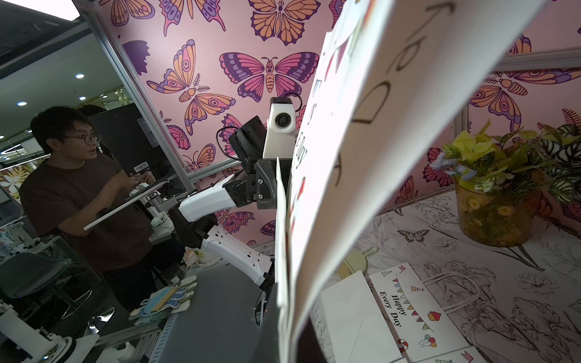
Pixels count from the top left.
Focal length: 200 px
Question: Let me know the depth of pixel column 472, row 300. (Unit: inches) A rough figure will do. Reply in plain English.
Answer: About 19 in.

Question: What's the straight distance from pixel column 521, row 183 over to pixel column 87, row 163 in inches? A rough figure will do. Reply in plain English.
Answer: About 66 in.

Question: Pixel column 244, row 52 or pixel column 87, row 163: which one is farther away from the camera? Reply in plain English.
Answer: That would be pixel column 87, row 163.

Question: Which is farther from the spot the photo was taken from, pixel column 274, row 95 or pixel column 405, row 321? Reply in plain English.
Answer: Pixel column 274, row 95 is the more distant one.

